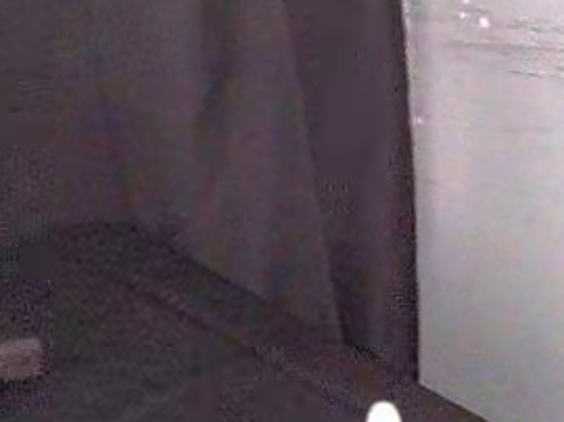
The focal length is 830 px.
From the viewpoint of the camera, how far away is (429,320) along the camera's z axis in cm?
96.3

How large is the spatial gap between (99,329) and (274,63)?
34.2 centimetres

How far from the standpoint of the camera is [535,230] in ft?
2.637

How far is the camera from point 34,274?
75.7cm

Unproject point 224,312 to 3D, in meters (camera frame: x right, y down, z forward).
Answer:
(-0.045, 0.080, 0.659)

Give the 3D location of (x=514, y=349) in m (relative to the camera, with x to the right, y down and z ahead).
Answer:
(0.248, 0.148, 0.870)

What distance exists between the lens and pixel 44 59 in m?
0.791

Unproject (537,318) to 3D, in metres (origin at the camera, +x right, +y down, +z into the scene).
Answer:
(0.262, 0.110, 0.834)

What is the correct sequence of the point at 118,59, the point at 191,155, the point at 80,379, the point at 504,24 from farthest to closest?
1. the point at 191,155
2. the point at 118,59
3. the point at 504,24
4. the point at 80,379

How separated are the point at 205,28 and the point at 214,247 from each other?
0.239 metres

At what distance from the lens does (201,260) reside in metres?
0.910

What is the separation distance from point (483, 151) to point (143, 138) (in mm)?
348

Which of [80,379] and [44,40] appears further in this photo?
[44,40]

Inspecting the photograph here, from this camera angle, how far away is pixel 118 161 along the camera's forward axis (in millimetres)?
860

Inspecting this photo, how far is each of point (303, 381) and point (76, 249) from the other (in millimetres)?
329

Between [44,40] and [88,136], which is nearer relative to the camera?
[44,40]

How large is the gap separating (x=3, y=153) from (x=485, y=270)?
0.505 metres

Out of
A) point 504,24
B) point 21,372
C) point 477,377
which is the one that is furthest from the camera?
point 477,377

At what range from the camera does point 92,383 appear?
58.4cm

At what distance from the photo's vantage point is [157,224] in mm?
888

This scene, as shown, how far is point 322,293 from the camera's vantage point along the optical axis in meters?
0.943

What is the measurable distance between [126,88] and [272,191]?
0.628 feet

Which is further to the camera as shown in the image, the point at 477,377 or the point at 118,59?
the point at 477,377
